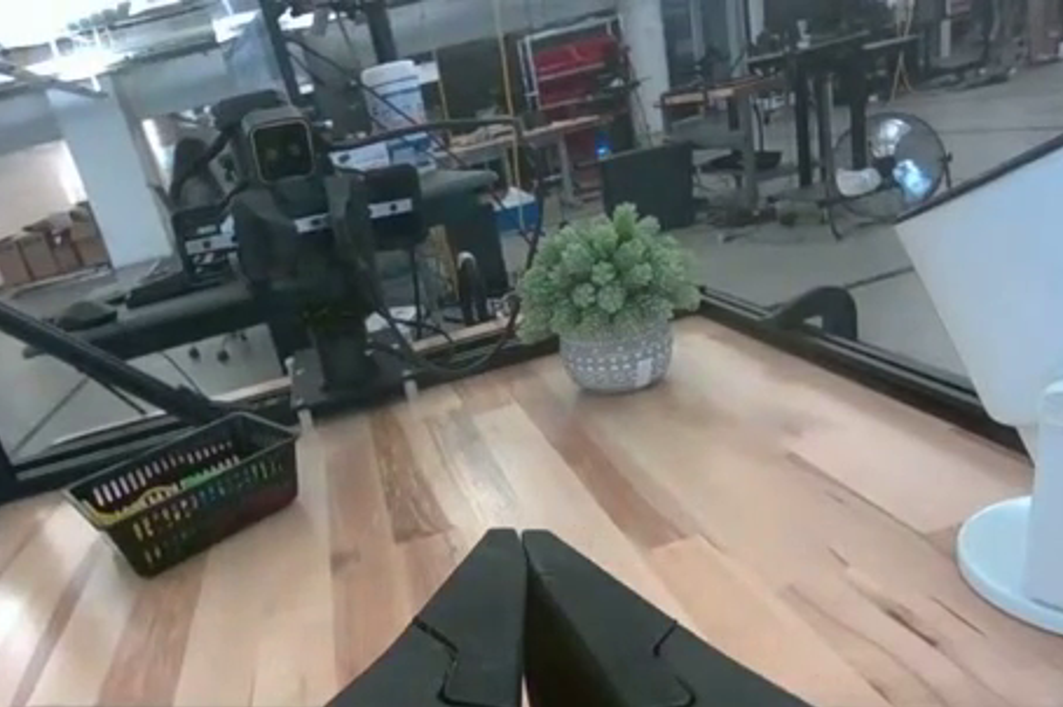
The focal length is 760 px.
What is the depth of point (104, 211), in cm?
380.5
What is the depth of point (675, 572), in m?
0.404
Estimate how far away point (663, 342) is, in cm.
62.2
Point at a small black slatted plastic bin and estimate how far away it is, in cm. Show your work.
Position in the image: (214, 481)
Edges: (107, 533), (293, 448)
Span in pixels = √((293 - 107)² + (533 - 448)²) = 205 px
Actual span ≈ 14.0 cm
Depth = focal length × actual span / span in pixels = 760 × 14.0 / 205 = 51.9 cm
